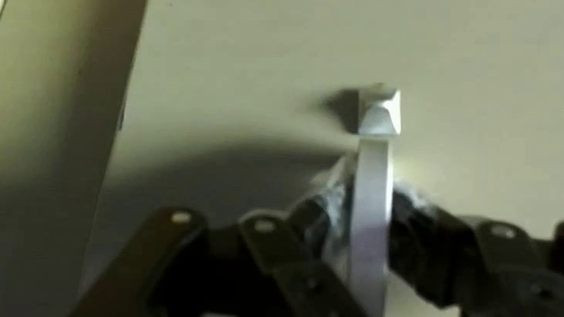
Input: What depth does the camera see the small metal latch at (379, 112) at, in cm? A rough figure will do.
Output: 18cm
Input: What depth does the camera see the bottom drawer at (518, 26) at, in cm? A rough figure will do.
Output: 19cm
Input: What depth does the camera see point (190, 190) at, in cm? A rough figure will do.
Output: 18cm
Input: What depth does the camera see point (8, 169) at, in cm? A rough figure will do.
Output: 24cm
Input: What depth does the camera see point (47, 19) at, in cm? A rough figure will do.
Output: 27cm
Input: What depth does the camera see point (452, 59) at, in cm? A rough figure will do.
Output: 19cm
